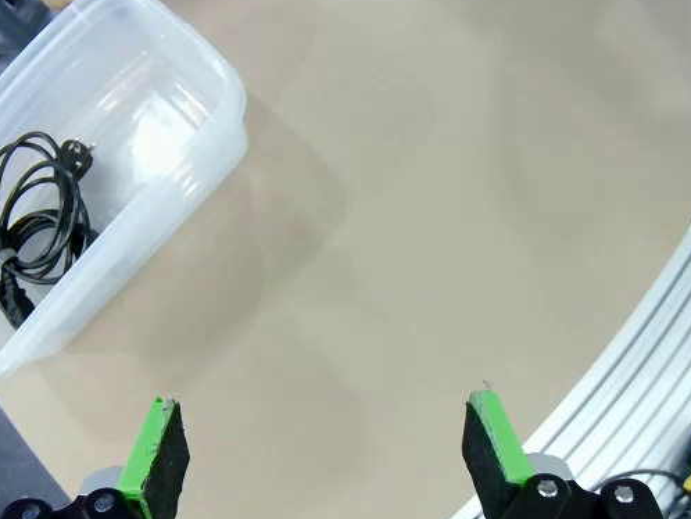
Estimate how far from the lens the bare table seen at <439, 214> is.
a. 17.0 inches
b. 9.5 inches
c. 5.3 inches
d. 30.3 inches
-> a
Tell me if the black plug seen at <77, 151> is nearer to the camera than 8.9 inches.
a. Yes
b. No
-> b
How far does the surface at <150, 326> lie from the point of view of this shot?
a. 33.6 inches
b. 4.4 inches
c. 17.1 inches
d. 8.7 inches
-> c
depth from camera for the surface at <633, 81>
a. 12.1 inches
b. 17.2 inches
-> b
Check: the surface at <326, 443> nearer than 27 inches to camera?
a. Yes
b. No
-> a
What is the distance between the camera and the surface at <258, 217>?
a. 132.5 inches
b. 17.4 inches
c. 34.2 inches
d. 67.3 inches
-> b
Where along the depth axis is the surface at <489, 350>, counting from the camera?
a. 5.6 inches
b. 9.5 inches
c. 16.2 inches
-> c
